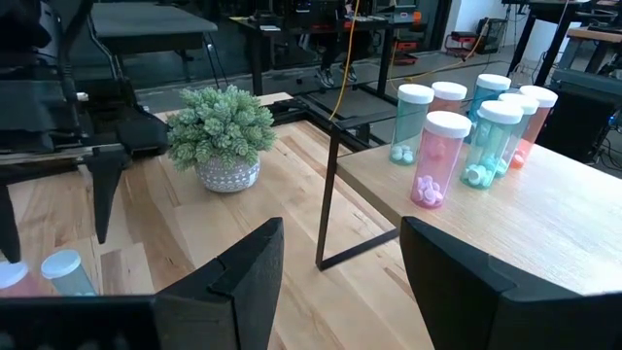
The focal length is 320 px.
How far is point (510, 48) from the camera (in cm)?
482.6
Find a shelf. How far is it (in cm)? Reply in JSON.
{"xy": [544, 214], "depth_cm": 21.8}
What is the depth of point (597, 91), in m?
2.169
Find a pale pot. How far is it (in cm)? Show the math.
Pixel: (228, 177)
Endpoints: (197, 175), (258, 175)
Apparent span = 258 − 197 = 61 px
True span ≈ 8.3 cm
Distance = focal length × true span ÷ apparent span = 320 × 8.3 ÷ 61 = 43.5 cm
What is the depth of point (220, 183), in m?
0.436
